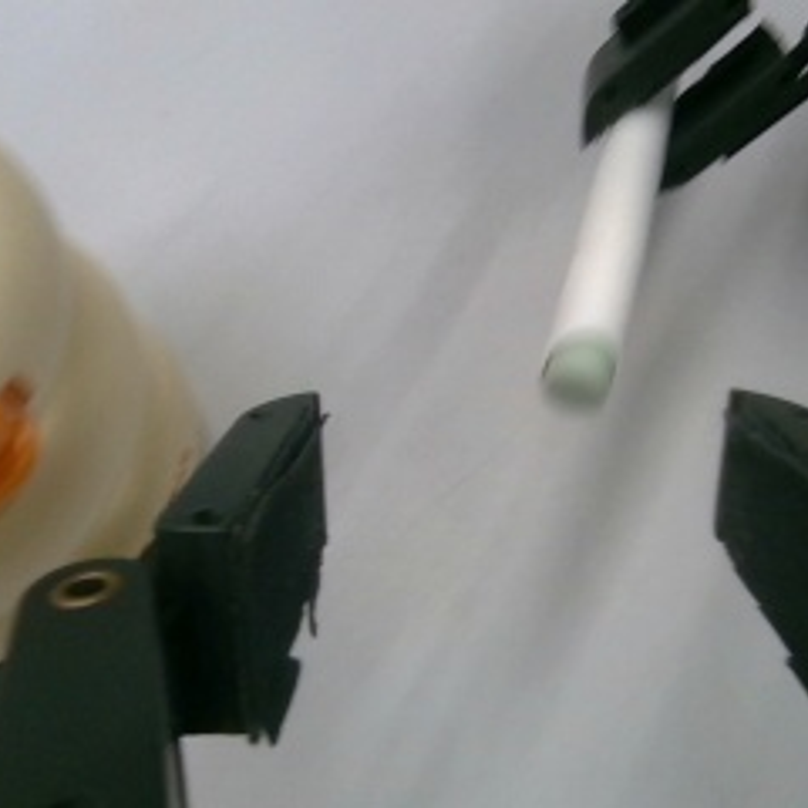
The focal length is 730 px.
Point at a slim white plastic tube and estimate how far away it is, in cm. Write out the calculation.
Location: (594, 311)
Edges: (579, 236), (645, 253)
Span in pixels = sqrt((645 - 579)^2 + (253 - 236)^2) = 68 px
Physical span ≈ 1.3 cm
Depth = focal length * physical span / span in pixels = 730 * 1.3 / 68 = 14.0 cm
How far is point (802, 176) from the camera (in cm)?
23.4
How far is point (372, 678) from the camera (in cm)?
17.4
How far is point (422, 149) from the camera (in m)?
0.246
